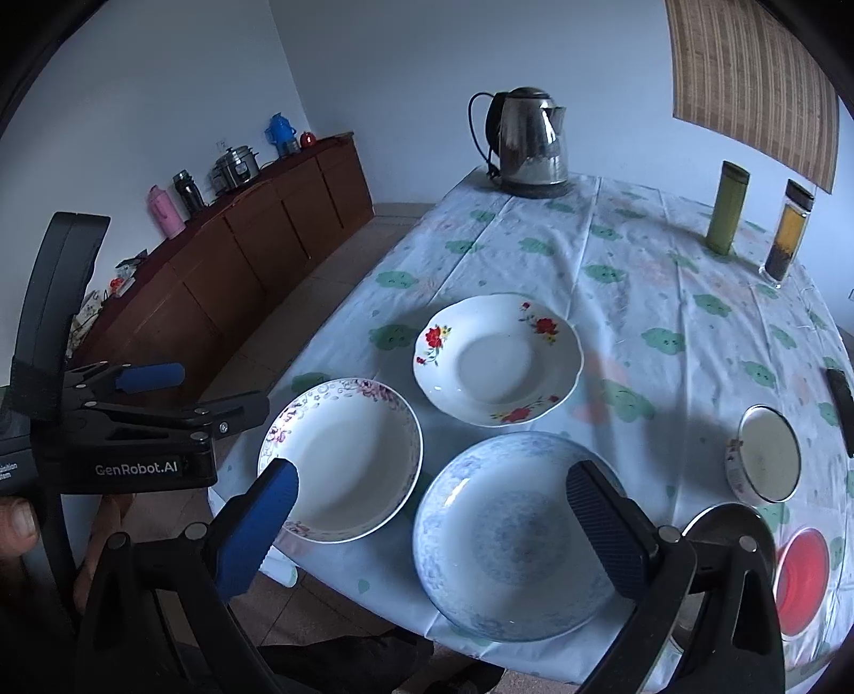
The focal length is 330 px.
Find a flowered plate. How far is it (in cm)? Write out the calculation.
Pixel: (496, 360)
Opposite edges: (415, 375), (580, 345)
Apparent span = √((580 − 415)² + (375 − 345)²) = 168 px
Real span ≈ 17.8 cm
Distance from the camera = focal length × real span / apparent span = 330 × 17.8 / 168 = 35.0 cm
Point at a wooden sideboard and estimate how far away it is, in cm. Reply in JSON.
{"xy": [208, 285], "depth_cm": 148.2}
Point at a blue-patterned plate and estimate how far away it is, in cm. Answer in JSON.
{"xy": [508, 565], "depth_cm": 22.6}
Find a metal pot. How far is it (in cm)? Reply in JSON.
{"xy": [235, 167], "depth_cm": 140.2}
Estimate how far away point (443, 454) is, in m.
0.31
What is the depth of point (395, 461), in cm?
30.6
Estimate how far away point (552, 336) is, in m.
0.35
